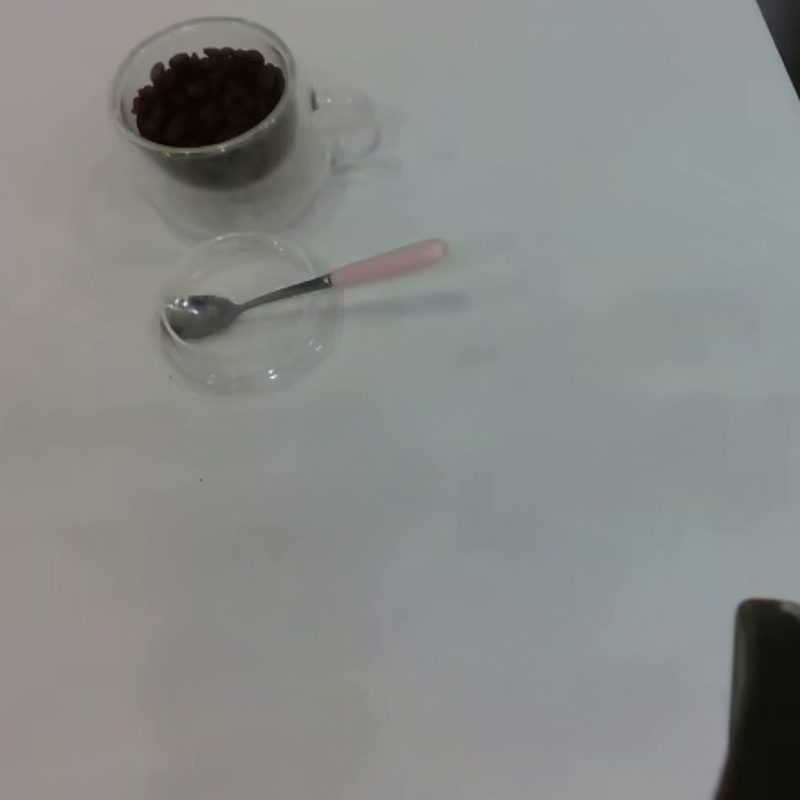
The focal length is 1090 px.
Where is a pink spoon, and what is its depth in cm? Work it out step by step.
Location: (197, 318)
Opposite edges: (166, 323), (441, 259)
Span in the image = sqrt((441 - 166)^2 + (323 - 259)^2) = 282 px
Real span: about 14.2 cm
Depth = focal length * real span / span in the image = 1090 * 14.2 / 282 = 54.9 cm
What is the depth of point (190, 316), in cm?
55.5
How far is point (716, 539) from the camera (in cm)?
48.9
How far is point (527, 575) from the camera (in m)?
0.48
